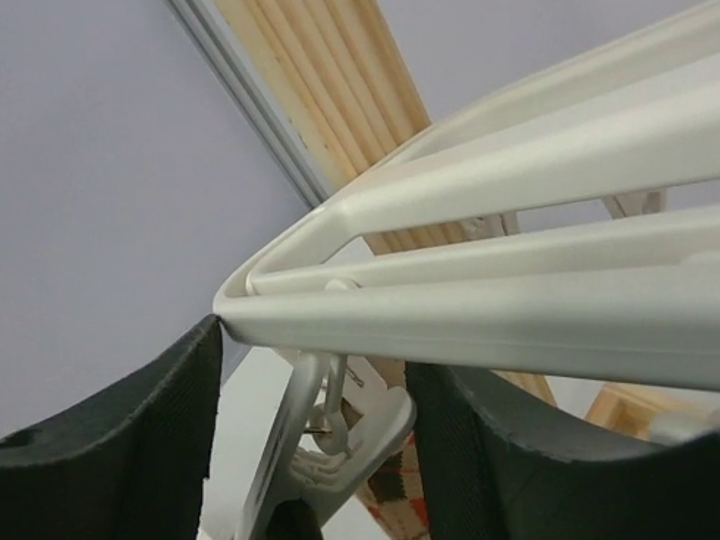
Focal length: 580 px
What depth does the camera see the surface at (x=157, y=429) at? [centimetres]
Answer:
8.2 cm
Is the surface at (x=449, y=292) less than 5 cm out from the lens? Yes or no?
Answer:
No
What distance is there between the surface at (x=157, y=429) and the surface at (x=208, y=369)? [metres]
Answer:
0.040 m
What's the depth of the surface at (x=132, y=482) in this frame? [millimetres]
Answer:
71 mm
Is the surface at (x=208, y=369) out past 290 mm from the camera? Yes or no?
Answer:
No
